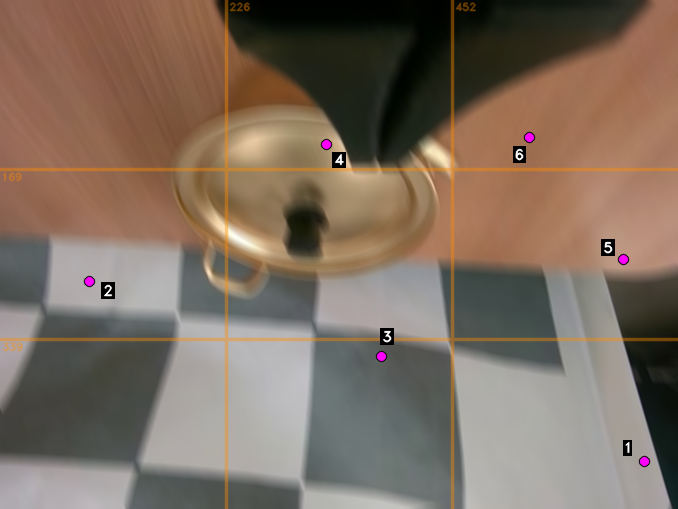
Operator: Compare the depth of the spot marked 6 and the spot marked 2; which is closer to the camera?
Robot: Of the spot marked 6 and the spot marked 2, the lower depth value goes to the spot marked 6.
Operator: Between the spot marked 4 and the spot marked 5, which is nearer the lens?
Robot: Between the spot marked 5 and the spot marked 4, the one more in the foreground is the spot marked 4.
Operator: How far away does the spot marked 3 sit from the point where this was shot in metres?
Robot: The range from the camera to the spot marked 3 is 0.439 m.
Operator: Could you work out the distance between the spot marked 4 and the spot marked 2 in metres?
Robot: Taking depth into account, the spot marked 4 and the spot marked 2 are 0.383 m apart.
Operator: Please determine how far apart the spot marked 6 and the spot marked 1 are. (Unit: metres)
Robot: Straight-line distance, the spot marked 6 to the spot marked 1: 0.370 m.
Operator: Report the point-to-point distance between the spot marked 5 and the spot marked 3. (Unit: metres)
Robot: Measured in 3D, the distance from the spot marked 5 to the spot marked 3 is 0.272 m.
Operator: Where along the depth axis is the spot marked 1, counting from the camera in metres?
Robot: The distance between the lens and the spot marked 1 is 0.421 m.
